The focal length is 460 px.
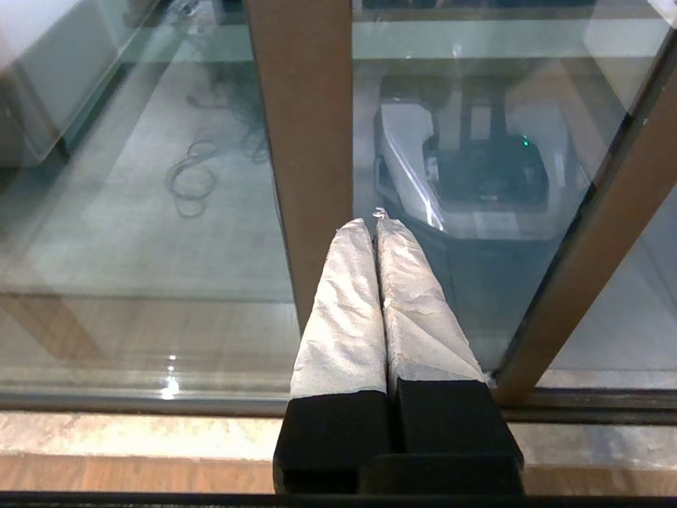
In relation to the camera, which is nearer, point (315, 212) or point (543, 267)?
point (315, 212)

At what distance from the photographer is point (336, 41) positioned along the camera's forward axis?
0.367 meters

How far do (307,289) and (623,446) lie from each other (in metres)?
0.809

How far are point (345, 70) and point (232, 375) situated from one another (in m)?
0.822

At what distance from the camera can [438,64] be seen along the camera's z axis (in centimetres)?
44.0

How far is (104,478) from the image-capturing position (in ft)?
3.305

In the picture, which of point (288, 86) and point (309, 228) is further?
point (309, 228)

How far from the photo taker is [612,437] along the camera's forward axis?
976 millimetres

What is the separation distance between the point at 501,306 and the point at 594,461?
43.5 centimetres

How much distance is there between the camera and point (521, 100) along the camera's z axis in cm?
50.1

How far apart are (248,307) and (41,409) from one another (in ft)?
2.394

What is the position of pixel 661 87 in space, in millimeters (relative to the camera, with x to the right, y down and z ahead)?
(336, -174, 477)

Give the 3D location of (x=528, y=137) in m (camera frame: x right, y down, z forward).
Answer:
(0.225, -0.138, 0.544)

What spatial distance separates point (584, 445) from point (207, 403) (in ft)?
2.807

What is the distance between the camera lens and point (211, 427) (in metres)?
1.065

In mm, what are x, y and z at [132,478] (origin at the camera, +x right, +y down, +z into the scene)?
(-467, 507, 1002)

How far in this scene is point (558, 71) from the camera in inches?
18.60

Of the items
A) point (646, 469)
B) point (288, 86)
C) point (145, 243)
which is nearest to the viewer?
point (288, 86)

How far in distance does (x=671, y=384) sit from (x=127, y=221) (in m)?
1.195

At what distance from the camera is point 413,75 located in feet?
1.472

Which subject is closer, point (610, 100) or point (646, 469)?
point (610, 100)

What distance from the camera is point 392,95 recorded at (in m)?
0.470

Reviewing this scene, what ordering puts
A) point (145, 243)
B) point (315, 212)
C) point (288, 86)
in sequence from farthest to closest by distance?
point (145, 243) → point (315, 212) → point (288, 86)
